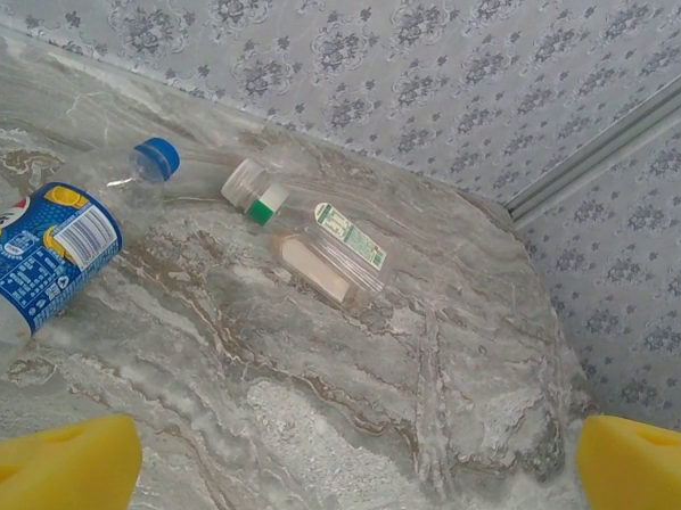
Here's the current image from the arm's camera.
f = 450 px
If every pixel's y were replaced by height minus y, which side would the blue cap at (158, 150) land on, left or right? left
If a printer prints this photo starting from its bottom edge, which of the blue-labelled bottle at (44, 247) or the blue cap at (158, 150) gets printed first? the blue-labelled bottle
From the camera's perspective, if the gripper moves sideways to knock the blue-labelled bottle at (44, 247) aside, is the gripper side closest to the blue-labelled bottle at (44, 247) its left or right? left
